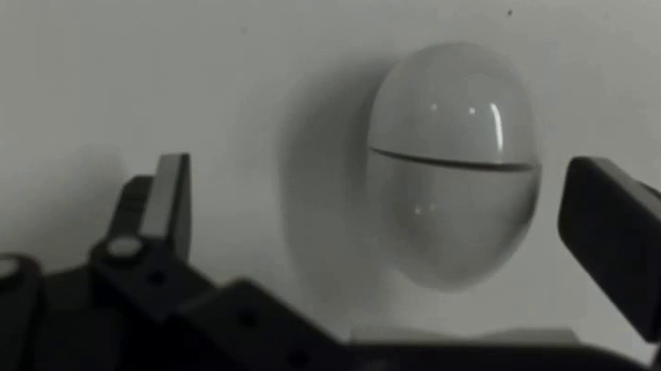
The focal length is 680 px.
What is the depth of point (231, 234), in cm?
18.5
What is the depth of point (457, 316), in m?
0.196
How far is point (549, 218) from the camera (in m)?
0.196
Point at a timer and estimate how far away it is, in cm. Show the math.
Pixel: (454, 214)
Endpoints: (434, 46), (468, 284)
Size in pixels = √((468 - 434)² + (284 - 46)²) = 240 px
Actual size ≈ 5.8 cm
Distance from the camera = focal length × actual size / size in pixels = 680 × 5.8 / 240 = 16.4 cm
